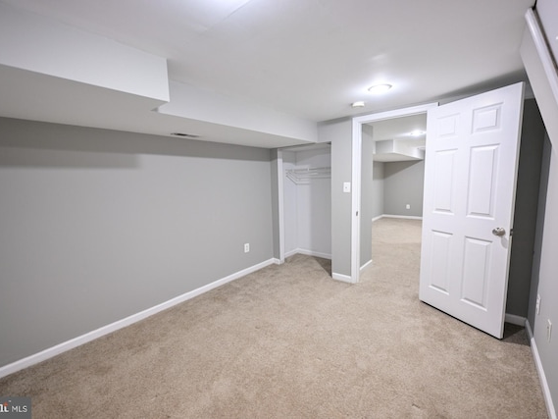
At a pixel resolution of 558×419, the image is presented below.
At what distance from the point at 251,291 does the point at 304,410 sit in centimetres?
167

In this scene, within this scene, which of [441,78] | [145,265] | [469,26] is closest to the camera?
[469,26]

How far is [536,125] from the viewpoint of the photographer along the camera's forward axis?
207cm

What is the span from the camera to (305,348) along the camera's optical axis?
79.7 inches

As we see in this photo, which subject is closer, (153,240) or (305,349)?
(305,349)

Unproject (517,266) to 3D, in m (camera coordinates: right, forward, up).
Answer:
(2.16, 2.27, -0.52)

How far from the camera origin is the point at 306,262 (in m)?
4.10

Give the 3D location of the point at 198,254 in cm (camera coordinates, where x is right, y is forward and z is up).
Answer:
(-98, 302, -55)

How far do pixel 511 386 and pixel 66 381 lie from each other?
301cm

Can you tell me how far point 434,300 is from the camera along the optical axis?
2.56 meters

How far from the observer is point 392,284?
3221 mm

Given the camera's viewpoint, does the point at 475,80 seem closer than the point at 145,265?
Yes

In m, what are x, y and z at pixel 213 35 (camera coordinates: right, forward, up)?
(-0.35, 1.32, 0.92)

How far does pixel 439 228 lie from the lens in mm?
2435

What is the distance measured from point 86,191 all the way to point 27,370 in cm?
140

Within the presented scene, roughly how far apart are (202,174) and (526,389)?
327 cm

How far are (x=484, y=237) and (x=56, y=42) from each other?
3099 mm

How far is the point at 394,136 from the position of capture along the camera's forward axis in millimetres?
4919

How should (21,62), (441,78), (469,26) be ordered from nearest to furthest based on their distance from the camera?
(21,62)
(469,26)
(441,78)

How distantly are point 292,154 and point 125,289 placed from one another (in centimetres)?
317

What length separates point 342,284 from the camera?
3256mm

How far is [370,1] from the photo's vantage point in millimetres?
1090

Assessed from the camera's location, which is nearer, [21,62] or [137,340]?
[21,62]
